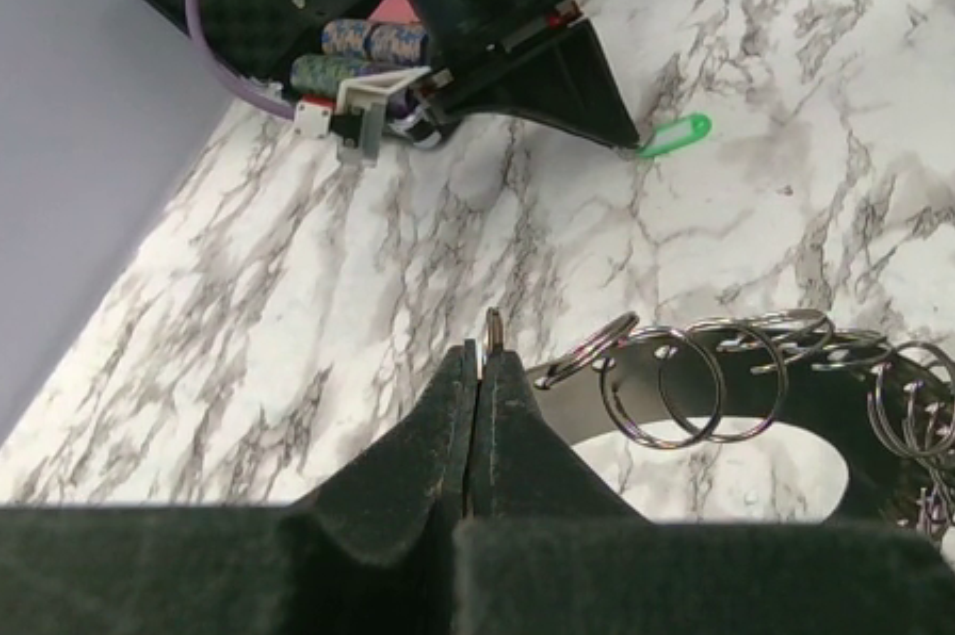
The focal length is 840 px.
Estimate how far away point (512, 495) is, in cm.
8.4
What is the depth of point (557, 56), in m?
0.473
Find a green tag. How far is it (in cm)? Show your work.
Location: (689, 128)
Opposite edges: (639, 150), (710, 121)
Size in pixels = √((710 − 639)² + (150 − 121)²) = 77 px
Physical size ≈ 4.6 cm
Distance from the camera = focal length × physical size / size in pixels = 840 × 4.6 / 77 = 50.2 cm
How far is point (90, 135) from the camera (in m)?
0.755
